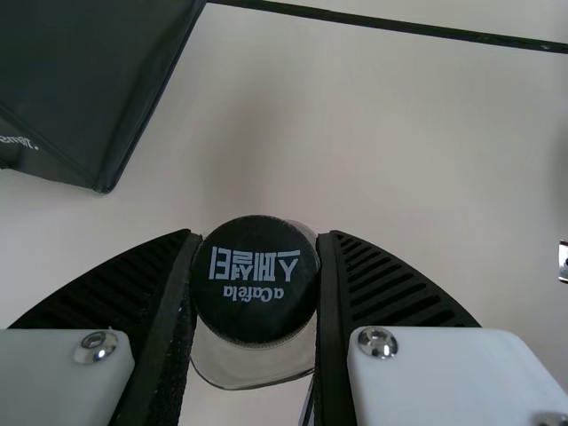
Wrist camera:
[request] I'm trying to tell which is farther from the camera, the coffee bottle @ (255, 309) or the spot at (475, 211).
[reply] The spot at (475, 211).
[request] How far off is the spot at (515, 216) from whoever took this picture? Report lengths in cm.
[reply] Roughly 31.5 centimetres.
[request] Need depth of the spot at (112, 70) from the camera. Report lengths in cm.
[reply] Roughly 31.7 centimetres.
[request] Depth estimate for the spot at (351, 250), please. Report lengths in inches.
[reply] Roughly 4.4 inches.
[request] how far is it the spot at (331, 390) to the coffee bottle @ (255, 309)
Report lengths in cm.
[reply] Roughly 3.7 centimetres.
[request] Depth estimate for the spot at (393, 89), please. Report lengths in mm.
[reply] Roughly 375 millimetres.
